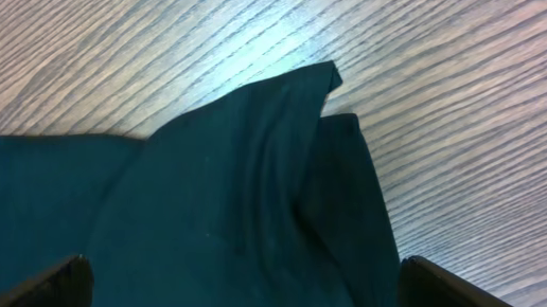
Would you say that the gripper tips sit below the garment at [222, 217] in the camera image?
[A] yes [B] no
A
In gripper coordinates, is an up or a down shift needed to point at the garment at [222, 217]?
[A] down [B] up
A
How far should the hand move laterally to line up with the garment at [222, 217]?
Left by 1.6 cm
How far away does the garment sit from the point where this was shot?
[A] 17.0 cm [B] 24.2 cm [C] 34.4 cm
B
